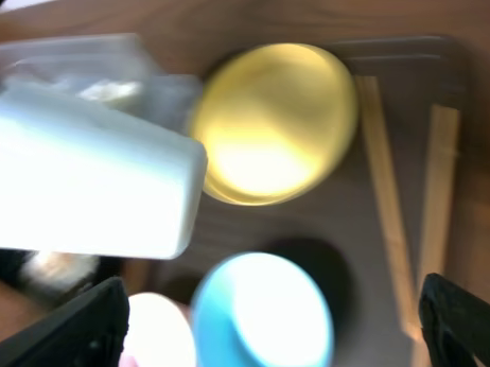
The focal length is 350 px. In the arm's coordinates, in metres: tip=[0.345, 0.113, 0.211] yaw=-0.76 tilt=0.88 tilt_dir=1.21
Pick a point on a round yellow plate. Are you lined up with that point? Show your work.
Round yellow plate: at (274, 127)
Going straight down, the gripper lands at: (379, 310)
Gap right in the image ~ -0.092 m
Gap up in the image ~ 0.184 m
Image right, in the arm's axes = (cos(yaw), sin(yaw)) = (cos(-0.76), sin(-0.76)) = (0.725, -0.689)
Image up, in the arm's axes = (-sin(yaw), cos(yaw)) = (0.689, 0.725)
Move = gap right * image right + gap up * image up = -0.092 * (0.725, -0.689) + 0.184 * (0.689, 0.725) = (0.060, 0.197) m
Goal = tip + move = (0.345, 0.113) + (0.060, 0.197) = (0.405, 0.310) m
Distance to move = sqrt(0.060**2 + 0.197**2) = 0.206 m
Lined up (within 0.02 m)? 0.206 >= 0.02, so no
